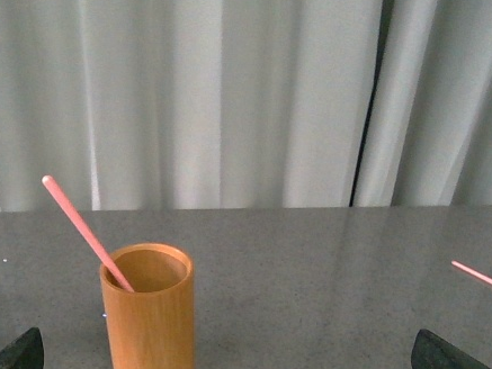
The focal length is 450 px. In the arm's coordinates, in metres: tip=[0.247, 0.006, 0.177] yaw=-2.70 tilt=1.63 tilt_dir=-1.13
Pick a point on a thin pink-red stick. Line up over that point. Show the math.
Thin pink-red stick: pixel (48, 181)
Going straight down, the gripper lands: below the picture
Offset right in the picture ≈ -0.102 m
Offset up in the picture ≈ 0.212 m
Picture right, in the arm's axes = (cos(yaw), sin(yaw)) = (cos(-2.70), sin(-2.70)) = (-0.904, -0.427)
Picture up, in the arm's axes = (-sin(yaw), cos(yaw)) = (0.427, -0.904)
Move = offset right × picture right + offset up × picture up = -0.102 × (-0.904, -0.427) + 0.212 × (0.427, -0.904) = (0.183, -0.148) m
New position = tip + move = (0.247, 0.006) + (0.183, -0.148) = (0.430, -0.142) m
Length of the move = √(0.183² + (-0.148)²) = 0.235 m
Lined up before the move (within 0.02 m)? 0.235 ≥ 0.02, so no
